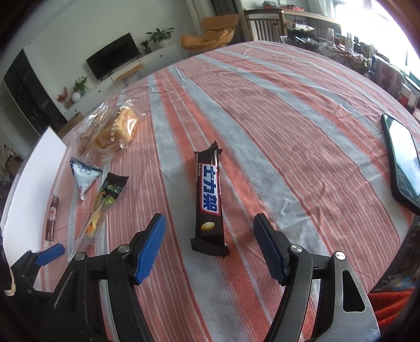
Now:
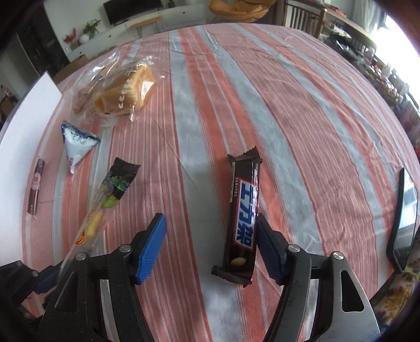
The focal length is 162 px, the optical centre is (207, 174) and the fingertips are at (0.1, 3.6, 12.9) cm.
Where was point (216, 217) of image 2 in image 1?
[191, 202]
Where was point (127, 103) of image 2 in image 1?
[117, 136]
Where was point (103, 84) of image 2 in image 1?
[98, 128]
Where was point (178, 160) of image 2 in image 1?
[159, 169]
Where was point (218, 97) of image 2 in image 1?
[186, 117]
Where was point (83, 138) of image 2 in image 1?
[88, 170]
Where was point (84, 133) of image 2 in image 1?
[89, 166]
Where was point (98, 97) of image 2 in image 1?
[96, 136]
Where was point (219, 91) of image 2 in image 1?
[187, 113]
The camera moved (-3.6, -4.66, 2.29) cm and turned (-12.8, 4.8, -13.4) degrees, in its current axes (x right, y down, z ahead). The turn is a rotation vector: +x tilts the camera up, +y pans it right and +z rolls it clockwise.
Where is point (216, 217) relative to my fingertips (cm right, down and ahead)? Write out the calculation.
Same point in image 1: (191, 202)
Lens distortion: small
Corrected for the turn = (191, 202) rotated by (12.8, -4.8, 13.4) degrees = (176, 160)
Disparity in y = 160 - 217 = -57 px
Pixels from centre = 160 - 174 = -14 px
Depth = (focal length × move down - pixels from centre × move ahead) / disparity = (162 × (-4.66) - (-14) × 2.29) / (-57) = (-754.92 - (-32.06)) / (-57) = -722.86 / (-57) = 12.7 cm
Right of the camera = (x - centre x) × depth / focal length = (216 - 207) × 12.7 / 162 = 0.7 cm
Down from the camera = (y - centre y) × depth / focal length = (217 - 174) × 12.7 / 162 = 3.4 cm
Offset = (right, down, depth) - fingertips = (0.7, 3.4, 12.7) - (0.1, 3.6, 12.9) = (0.6, -0.2, -0.2) cm
Between the fingers? yes
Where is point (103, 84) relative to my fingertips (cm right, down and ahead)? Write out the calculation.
Same point in image 1: (98, 128)
Lens distortion: too large to triangulate
Depth by eye ≈ 15.2 cm
Right of the camera ≈ -13.3 cm
Down from the camera ≈ -11.4 cm
Offset = (right, down, depth) - fingertips = (-13.3, -11.4, 15.2) - (0.1, 3.6, 12.9) = (-13.4, -15.0, 2.3) cm
Between the fingers? no
